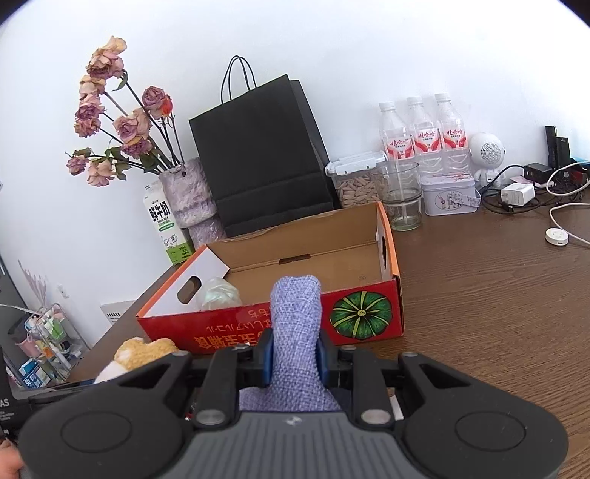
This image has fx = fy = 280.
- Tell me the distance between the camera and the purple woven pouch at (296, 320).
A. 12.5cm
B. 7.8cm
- A
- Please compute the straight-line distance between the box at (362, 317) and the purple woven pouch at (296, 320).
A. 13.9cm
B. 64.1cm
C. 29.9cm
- A
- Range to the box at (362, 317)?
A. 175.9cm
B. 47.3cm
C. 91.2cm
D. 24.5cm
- D
